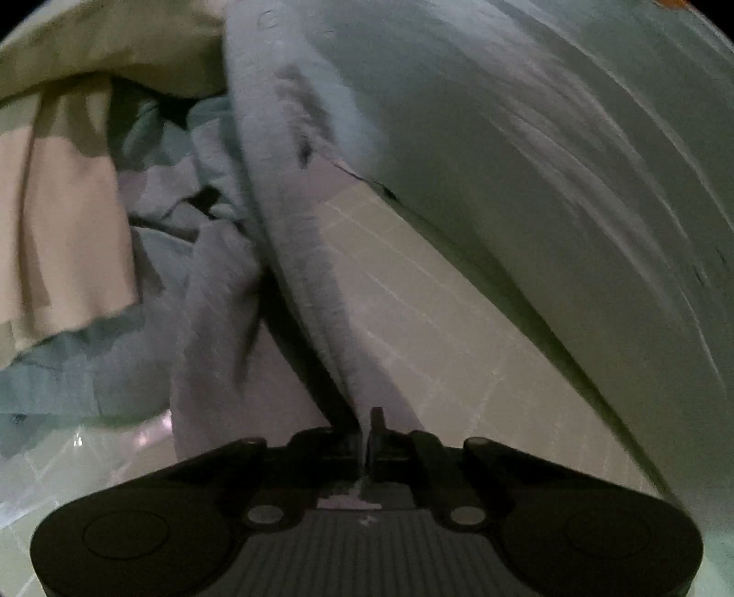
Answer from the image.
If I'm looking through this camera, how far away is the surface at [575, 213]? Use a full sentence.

Relative to the camera, the surface at [575, 213] sits at a depth of 19.8 centimeters.

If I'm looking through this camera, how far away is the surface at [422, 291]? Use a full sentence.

Relative to the camera, the surface at [422, 291] sits at a depth of 28.9 centimeters.

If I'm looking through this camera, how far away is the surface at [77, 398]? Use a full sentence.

Relative to the camera, the surface at [77, 398] sits at a depth of 12.7 centimeters.

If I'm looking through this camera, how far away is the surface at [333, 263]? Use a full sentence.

Relative to the camera, the surface at [333, 263] sits at a depth of 27.4 centimeters.

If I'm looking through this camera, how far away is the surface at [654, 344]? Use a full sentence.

Relative to the camera, the surface at [654, 344] sits at a depth of 19.6 centimeters.

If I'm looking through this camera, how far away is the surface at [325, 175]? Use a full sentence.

Relative to the camera, the surface at [325, 175] sits at a depth of 34.7 centimeters.

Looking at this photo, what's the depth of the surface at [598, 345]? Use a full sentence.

The estimated depth of the surface at [598, 345] from the camera is 25.0 centimeters.

